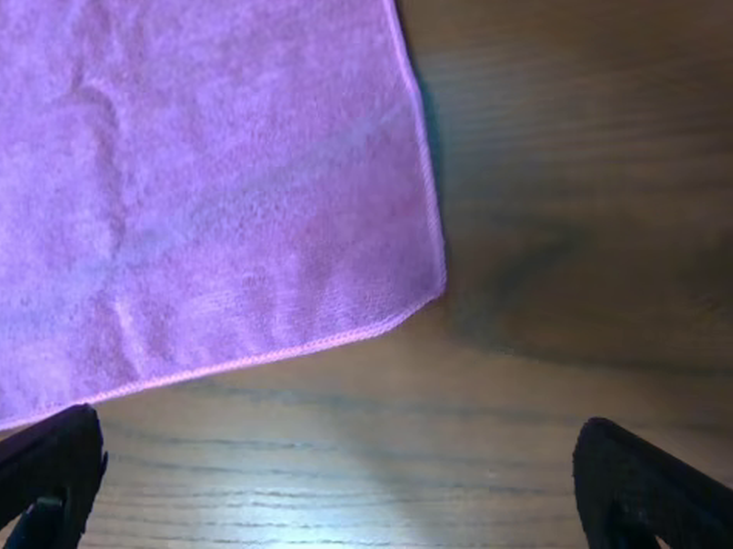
How far forward along the approach axis does the lilac cloth located at 172,227 sit relative to the gripper's fingertips, in centimetres?
Answer: Around 15.3 cm to go.
Lateral offset, tool tip to the lilac cloth located at 172,227, in centimetres?
Answer: Looks like 7.9 cm to the left.
